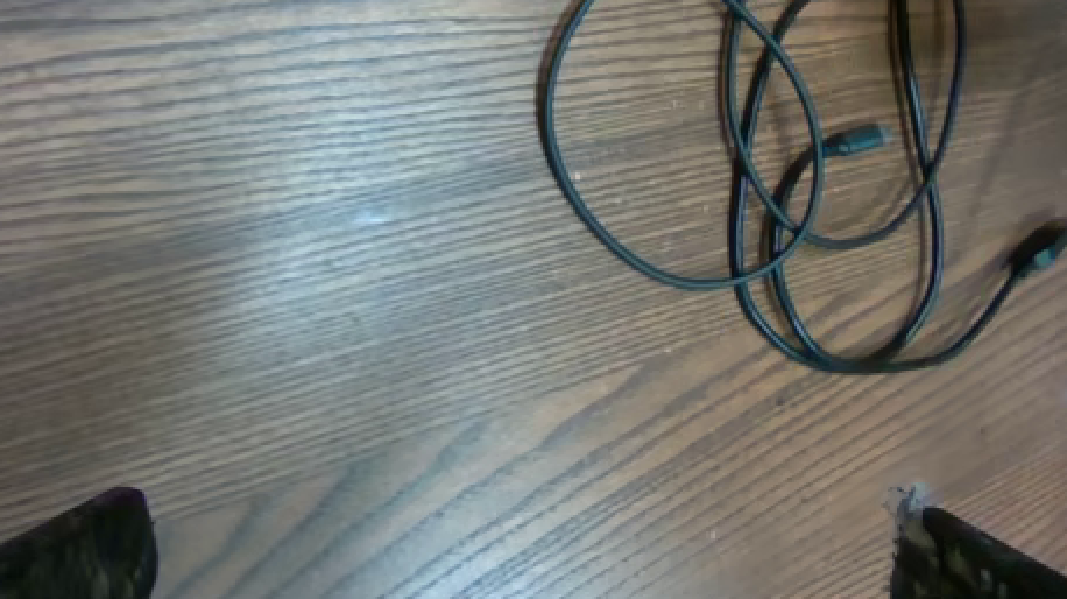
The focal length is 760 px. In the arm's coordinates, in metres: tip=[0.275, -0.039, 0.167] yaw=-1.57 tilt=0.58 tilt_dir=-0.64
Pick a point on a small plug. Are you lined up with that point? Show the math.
Small plug: at (1042, 245)
Spot straight below the gripper: (343, 363)
Offset right in the picture ≈ 0.349 m
Offset up in the picture ≈ 0.047 m
Picture right, in the arm's axes = (cos(yaw), sin(yaw)) = (cos(-1.57), sin(-1.57)) = (0.001, -1.000)
Picture up, in the arm's axes = (-sin(yaw), cos(yaw)) = (1.000, 0.001)
Move = offset right × picture right + offset up × picture up = 0.349 × (0.001, -1.000) + 0.047 × (1.000, 0.001) = (0.047, -0.349) m
Goal = tip + move = (0.275, -0.039) + (0.047, -0.349) = (0.322, -0.388) m
Distance to move = √(0.047² + (-0.349)²) = 0.352 m
Lined up (within 0.02 m)? 0.352 ≥ 0.02, so no
